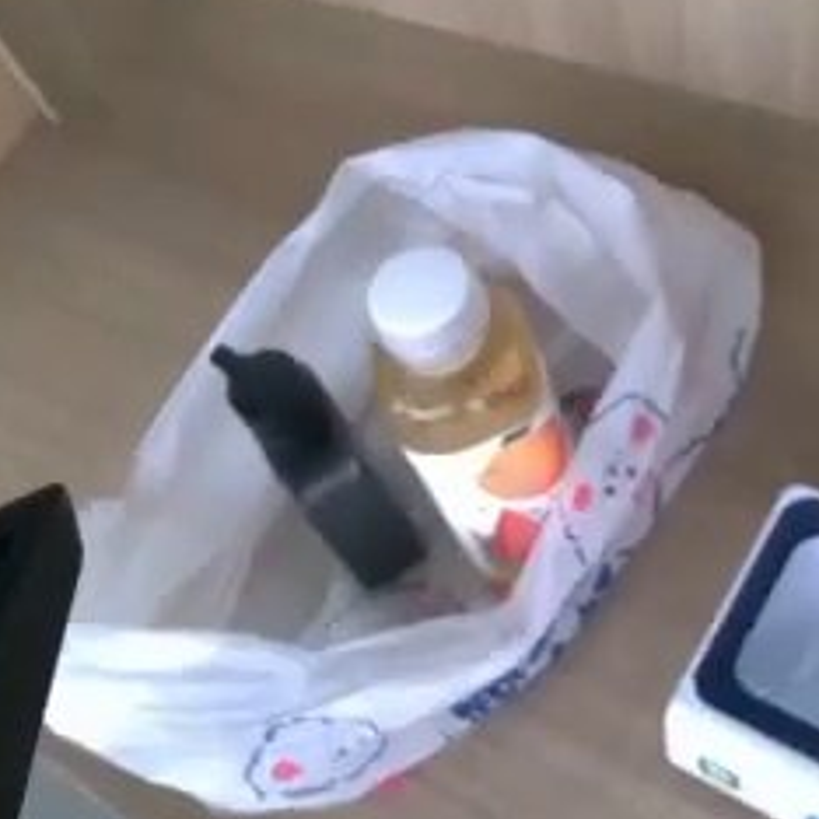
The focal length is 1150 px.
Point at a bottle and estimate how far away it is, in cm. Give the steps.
Pixel: (460, 372)
Edge pixels: (397, 437), (552, 382)
Size in pixels = sqrt((552 - 397)^2 + (437 - 382)^2) = 164 px
True size ≈ 5.8 cm
Depth = focal length * true size / size in pixels = 1150 * 5.8 / 164 = 40.7 cm
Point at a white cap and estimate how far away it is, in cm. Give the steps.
Pixel: (428, 295)
Edge pixels: (384, 263), (475, 354)
Size in pixels = sqrt((475 - 384)^2 + (354 - 263)^2) = 129 px
True size ≈ 4.2 cm
Depth = focal length * true size / size in pixels = 1150 * 4.2 / 129 = 37.4 cm
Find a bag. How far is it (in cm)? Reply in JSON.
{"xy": [260, 684], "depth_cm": 41.5}
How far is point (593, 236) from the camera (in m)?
0.47
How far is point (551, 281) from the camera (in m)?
0.49
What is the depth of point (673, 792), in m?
0.46
